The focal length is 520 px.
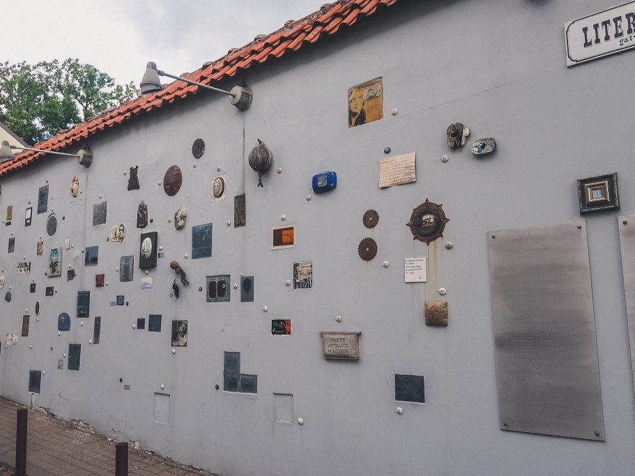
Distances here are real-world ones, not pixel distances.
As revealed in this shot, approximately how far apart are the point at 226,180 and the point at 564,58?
10.3 ft

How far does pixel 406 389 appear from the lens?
11.9ft

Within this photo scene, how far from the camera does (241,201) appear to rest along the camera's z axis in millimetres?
4928

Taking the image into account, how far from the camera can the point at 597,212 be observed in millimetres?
2994

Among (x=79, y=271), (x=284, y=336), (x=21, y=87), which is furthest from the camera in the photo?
(x=21, y=87)

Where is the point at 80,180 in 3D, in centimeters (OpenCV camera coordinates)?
(-320, -77, 700)

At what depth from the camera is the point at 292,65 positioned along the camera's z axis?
4.70 metres

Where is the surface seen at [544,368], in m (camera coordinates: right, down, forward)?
(1.35, 0.78, 3.08)

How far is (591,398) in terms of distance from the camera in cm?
291

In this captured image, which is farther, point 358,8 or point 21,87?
point 21,87

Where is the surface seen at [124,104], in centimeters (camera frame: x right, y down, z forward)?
(-253, -175, 679)

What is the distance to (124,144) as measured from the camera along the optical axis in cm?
639

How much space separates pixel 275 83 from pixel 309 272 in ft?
6.00

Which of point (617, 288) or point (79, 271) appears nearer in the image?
point (617, 288)

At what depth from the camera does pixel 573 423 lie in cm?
295

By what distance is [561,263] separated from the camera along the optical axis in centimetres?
308

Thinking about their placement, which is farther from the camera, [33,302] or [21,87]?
[21,87]

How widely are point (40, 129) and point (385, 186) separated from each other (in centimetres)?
1992

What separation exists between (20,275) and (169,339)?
3.86 metres

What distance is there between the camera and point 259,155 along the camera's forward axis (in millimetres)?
4654

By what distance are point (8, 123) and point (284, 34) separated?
1891 centimetres

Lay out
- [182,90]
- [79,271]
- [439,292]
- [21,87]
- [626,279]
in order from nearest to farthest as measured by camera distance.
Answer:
[626,279] → [439,292] → [182,90] → [79,271] → [21,87]

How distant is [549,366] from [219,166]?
11.5 ft
